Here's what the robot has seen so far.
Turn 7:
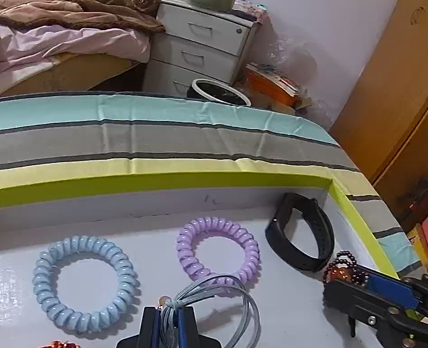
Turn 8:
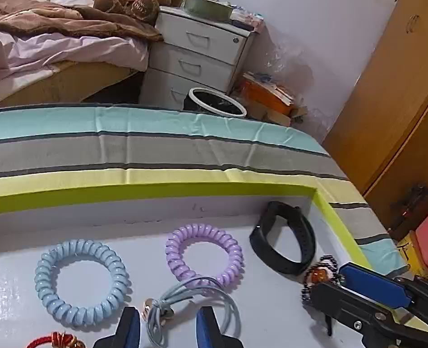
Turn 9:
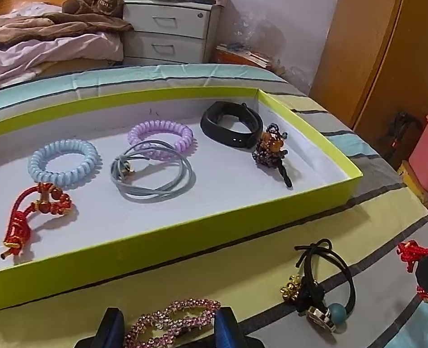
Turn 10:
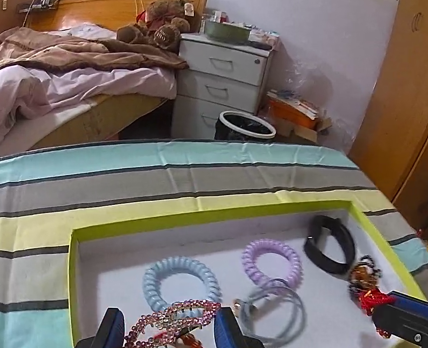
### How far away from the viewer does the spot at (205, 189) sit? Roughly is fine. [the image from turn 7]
About 179 mm.

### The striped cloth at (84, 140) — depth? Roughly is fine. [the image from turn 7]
It's roughly 212 mm from the lens.

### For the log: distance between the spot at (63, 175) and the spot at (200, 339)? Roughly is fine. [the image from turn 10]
I get 219 mm.

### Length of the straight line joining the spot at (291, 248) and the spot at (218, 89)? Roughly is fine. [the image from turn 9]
174 mm or so.

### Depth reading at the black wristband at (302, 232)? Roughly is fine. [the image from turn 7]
About 212 mm.

